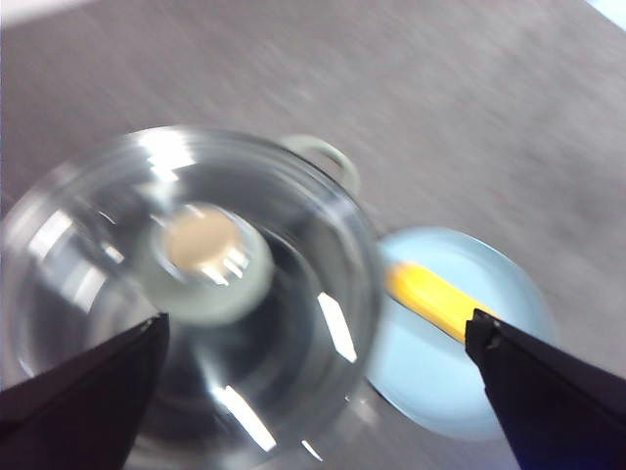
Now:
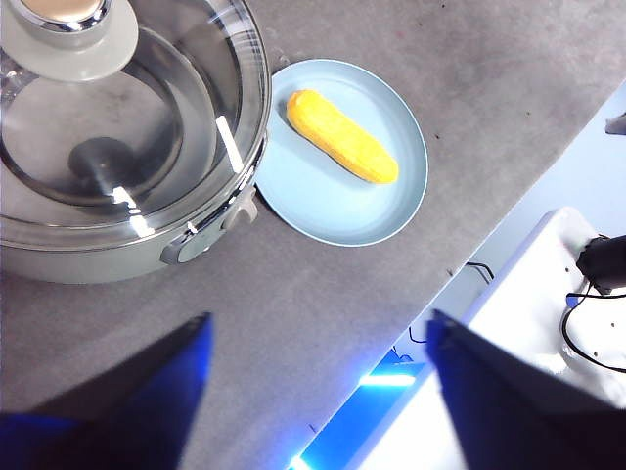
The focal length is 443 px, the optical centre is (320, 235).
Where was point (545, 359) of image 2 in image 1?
out of view
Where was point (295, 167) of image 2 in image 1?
[403, 343]
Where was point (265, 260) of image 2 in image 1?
[378, 453]
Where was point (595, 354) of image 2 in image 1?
out of view
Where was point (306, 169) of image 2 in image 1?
[415, 344]
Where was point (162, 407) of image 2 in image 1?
on the gripper
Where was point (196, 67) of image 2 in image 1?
[305, 258]
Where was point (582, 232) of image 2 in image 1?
out of view
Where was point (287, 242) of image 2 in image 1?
[400, 429]
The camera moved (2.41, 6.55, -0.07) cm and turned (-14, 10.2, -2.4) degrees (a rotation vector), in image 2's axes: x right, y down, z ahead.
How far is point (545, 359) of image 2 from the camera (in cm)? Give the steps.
Match in image 1: out of view, so can't triangulate
Depth ≈ 50.7 cm
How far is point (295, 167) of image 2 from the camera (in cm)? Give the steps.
Match in image 1: (403, 343)
Lens distortion: small
Corrected for the turn = (403, 343) rotated by (14, -10.2, 2.4) degrees = (319, 233)
Disparity in y = 233 - 167 = 66 px
Pixels from centre = 233 - 235 = -2 px
Depth = (focal length × move down - pixels from centre × move ahead) / disparity = (443 × 6.55 - (-2) × (-0.07)) / 66 = (2901.65 - 0.14) / 66 = 2901.51 / 66 = 44.0 cm
